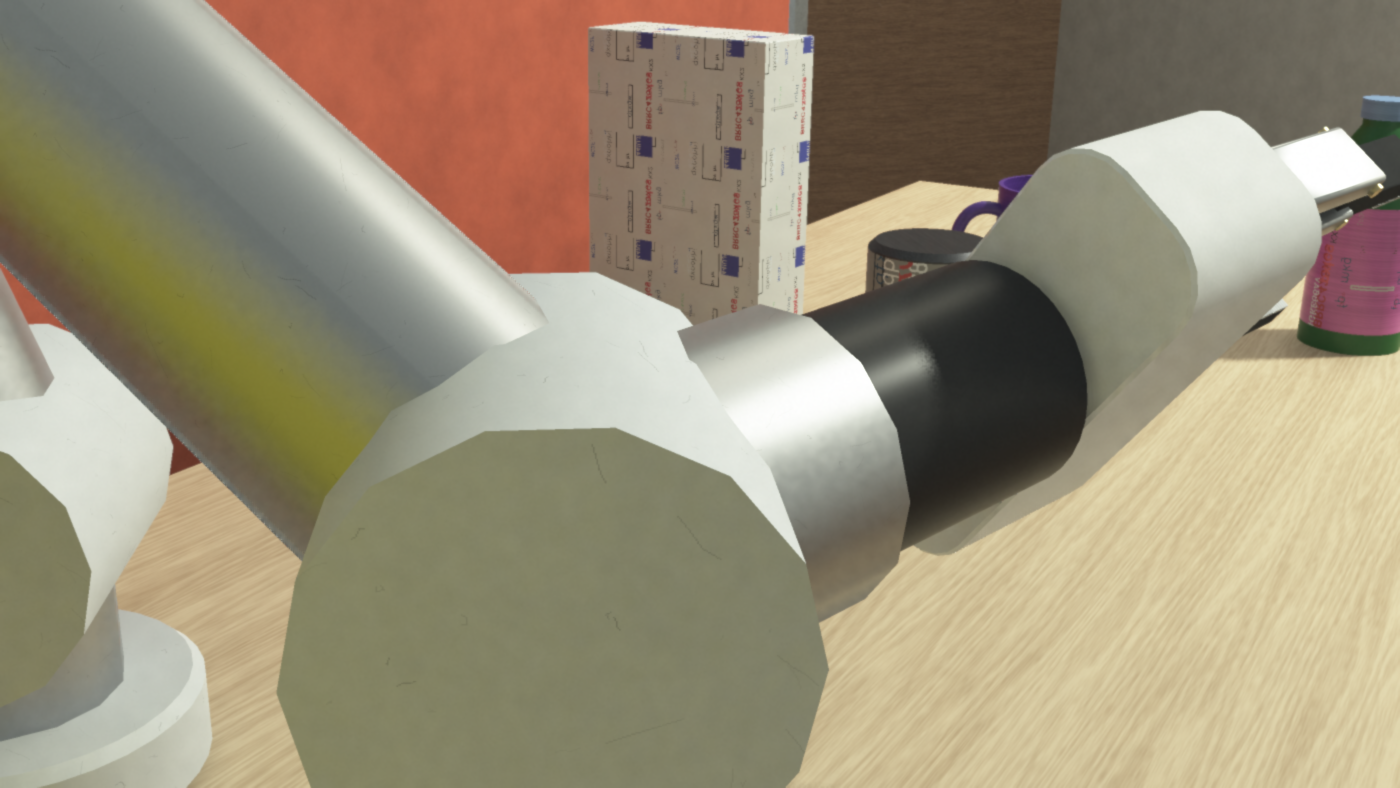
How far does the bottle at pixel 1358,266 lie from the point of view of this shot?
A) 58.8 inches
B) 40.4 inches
B
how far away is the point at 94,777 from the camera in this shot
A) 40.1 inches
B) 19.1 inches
B
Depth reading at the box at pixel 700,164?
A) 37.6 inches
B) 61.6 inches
A
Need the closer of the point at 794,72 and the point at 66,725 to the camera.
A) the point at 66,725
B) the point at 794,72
A
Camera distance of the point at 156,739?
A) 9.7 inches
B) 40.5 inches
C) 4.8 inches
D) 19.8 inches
D
